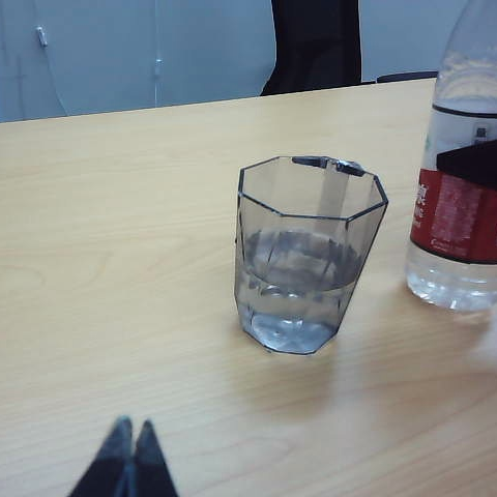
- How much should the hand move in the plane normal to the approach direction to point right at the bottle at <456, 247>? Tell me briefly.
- The gripper should go 175 mm right and 59 mm down.
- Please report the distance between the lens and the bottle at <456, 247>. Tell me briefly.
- About 287 mm.
